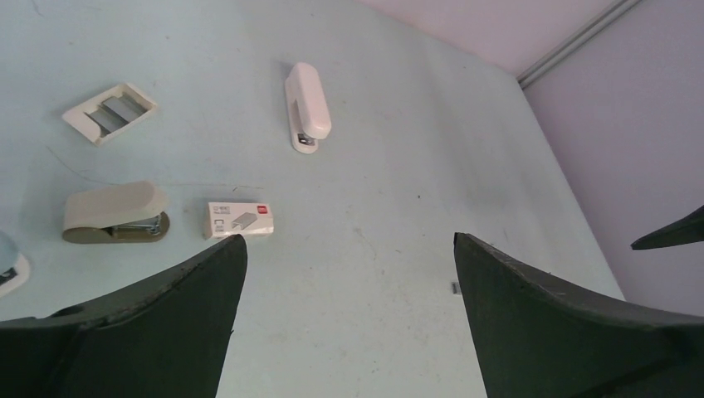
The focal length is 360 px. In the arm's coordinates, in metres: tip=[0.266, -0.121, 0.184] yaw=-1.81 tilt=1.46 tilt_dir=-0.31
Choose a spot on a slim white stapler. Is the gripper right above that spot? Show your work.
Slim white stapler: at (305, 107)
Where the gripper would land: (229, 326)
Gap right in the picture ≈ 0.029 m
Gap up in the picture ≈ 0.217 m
Picture right, in the arm's axes = (cos(yaw), sin(yaw)) = (cos(-1.81), sin(-1.81)) = (-0.237, -0.972)
Picture up, in the arm's axes = (-sin(yaw), cos(yaw)) = (0.972, -0.237)
Move = gap right × picture right + gap up × picture up = 0.029 × (-0.237, -0.972) + 0.217 × (0.972, -0.237) = (0.204, -0.080) m
Goal = tip + move = (0.266, -0.121) + (0.204, -0.080) = (0.470, -0.201) m
Length of the move = √(0.204² + (-0.080)²) = 0.219 m
Lined up (within 0.02 m)? 0.219 ≥ 0.02, so no
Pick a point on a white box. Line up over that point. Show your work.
White box: at (240, 220)
Where the gripper would land: (229, 326)
Gap right in the picture ≈ -0.010 m, after correcting for the viewing angle (in raw pixels, the point is right of the landing spot)
Gap up in the picture ≈ 0.081 m
Picture right, in the arm's axes = (cos(yaw), sin(yaw)) = (cos(-1.81), sin(-1.81)) = (-0.237, -0.972)
Picture up, in the arm's axes = (-sin(yaw), cos(yaw)) = (0.972, -0.237)
Move = gap right × picture right + gap up × picture up = -0.010 × (-0.237, -0.972) + 0.081 × (0.972, -0.237) = (0.081, -0.009) m
Goal = tip + move = (0.266, -0.121) + (0.081, -0.009) = (0.347, -0.130) m
Length of the move = √(0.081² + (-0.009)²) = 0.081 m
Lined up before moving (within 0.02 m)? 0.081 ≥ 0.02, so no
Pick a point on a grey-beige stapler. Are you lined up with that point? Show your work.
Grey-beige stapler: at (115, 214)
Where the gripper would land: (229, 326)
Gap right in the picture ≈ -0.095 m
Gap up in the picture ≈ 0.050 m
Picture right, in the arm's axes = (cos(yaw), sin(yaw)) = (cos(-1.81), sin(-1.81)) = (-0.237, -0.972)
Picture up, in the arm's axes = (-sin(yaw), cos(yaw)) = (0.972, -0.237)
Move = gap right × picture right + gap up × picture up = -0.095 × (-0.237, -0.972) + 0.050 × (0.972, -0.237) = (0.071, 0.080) m
Goal = tip + move = (0.266, -0.121) + (0.071, 0.080) = (0.337, -0.041) m
Length of the move = √(0.071² + 0.080²) = 0.107 m
Lined up (within 0.02 m)? 0.107 ≥ 0.02, so no
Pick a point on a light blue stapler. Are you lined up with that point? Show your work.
Light blue stapler: at (7, 261)
Where the gripper would land: (229, 326)
Gap right in the picture ≈ -0.133 m
Gap up in the picture ≈ 0.010 m
Picture right, in the arm's axes = (cos(yaw), sin(yaw)) = (cos(-1.81), sin(-1.81)) = (-0.237, -0.972)
Picture up, in the arm's axes = (-sin(yaw), cos(yaw)) = (0.972, -0.237)
Move = gap right × picture right + gap up × picture up = -0.133 × (-0.237, -0.972) + 0.010 × (0.972, -0.237) = (0.041, 0.127) m
Goal = tip + move = (0.266, -0.121) + (0.041, 0.127) = (0.307, 0.006) m
Length of the move = √(0.041² + 0.127²) = 0.133 m
Lined up (within 0.02 m)? 0.133 ≥ 0.02, so no
